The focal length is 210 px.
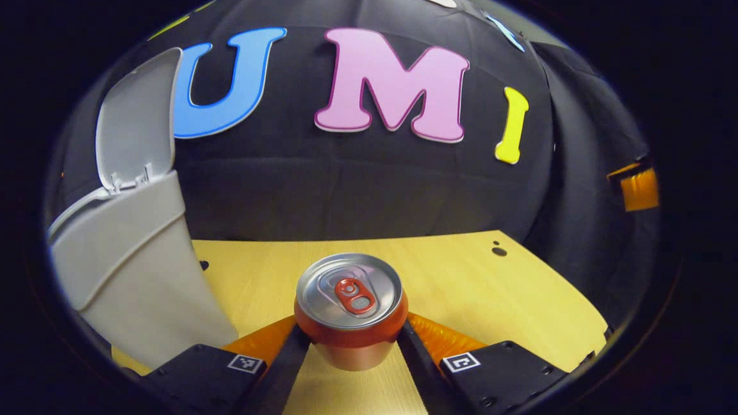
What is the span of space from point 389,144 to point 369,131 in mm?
56

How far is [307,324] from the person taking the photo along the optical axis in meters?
0.088

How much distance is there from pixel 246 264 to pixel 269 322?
0.206 metres

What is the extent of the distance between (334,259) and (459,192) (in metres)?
0.529

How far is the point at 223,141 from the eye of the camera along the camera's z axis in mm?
338

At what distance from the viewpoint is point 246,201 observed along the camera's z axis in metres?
0.432

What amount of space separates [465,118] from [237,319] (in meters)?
0.703

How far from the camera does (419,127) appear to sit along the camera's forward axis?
426mm

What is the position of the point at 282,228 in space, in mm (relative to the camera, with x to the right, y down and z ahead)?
(-227, 62, 500)

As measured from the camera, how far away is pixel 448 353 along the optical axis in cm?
7.1

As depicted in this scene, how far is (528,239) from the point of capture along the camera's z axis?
0.710m

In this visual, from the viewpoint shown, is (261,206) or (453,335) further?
(261,206)

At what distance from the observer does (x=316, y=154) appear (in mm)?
416

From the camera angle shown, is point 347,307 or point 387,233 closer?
point 347,307

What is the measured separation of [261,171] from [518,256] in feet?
2.572

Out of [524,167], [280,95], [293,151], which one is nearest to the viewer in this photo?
[280,95]

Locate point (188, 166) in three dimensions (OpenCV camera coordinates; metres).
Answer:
(-0.420, -0.121, 0.333)

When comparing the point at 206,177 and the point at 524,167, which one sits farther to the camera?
the point at 524,167

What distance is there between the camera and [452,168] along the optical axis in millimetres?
503

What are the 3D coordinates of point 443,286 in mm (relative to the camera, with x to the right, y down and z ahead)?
(169, 195, 403)

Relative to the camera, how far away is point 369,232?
1.848ft

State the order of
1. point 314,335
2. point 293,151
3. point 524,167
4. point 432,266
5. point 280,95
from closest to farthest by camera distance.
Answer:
point 314,335
point 280,95
point 293,151
point 432,266
point 524,167

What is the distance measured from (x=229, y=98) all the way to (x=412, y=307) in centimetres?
60.1
